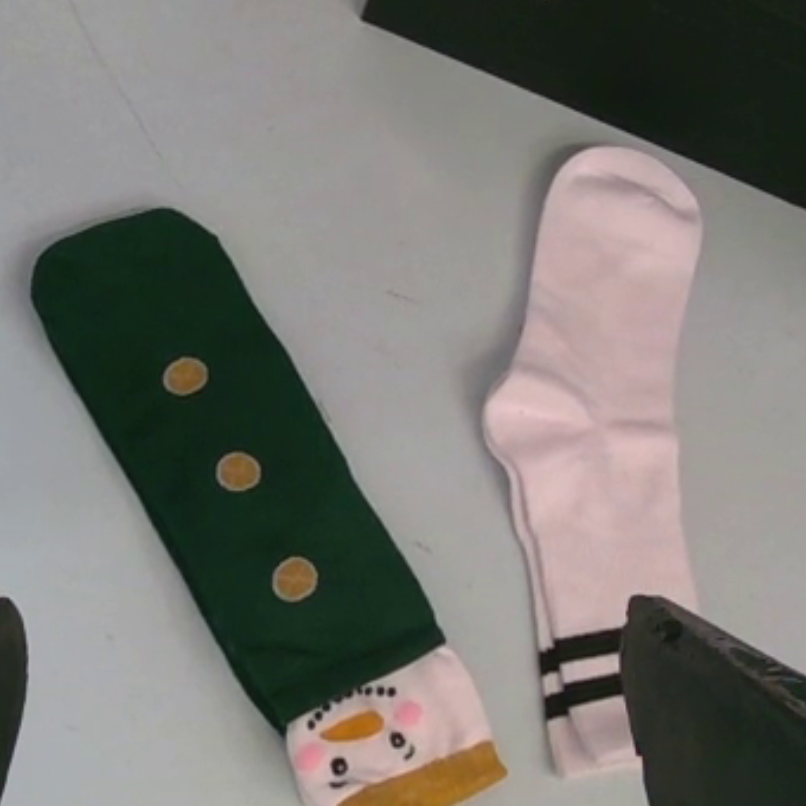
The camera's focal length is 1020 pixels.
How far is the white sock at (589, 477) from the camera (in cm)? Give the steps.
Actual size ≈ 28.5 cm
Opposite edges: (586, 771), (594, 150)
Size in the image = √((594 − 586)² + (771 − 150)²) = 621 px
Depth = focal length × actual size ÷ size in the image = 1020 × 28.5 ÷ 621 = 46.8 cm
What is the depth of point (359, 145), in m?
0.47
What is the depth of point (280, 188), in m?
0.45
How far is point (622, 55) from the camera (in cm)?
46.2
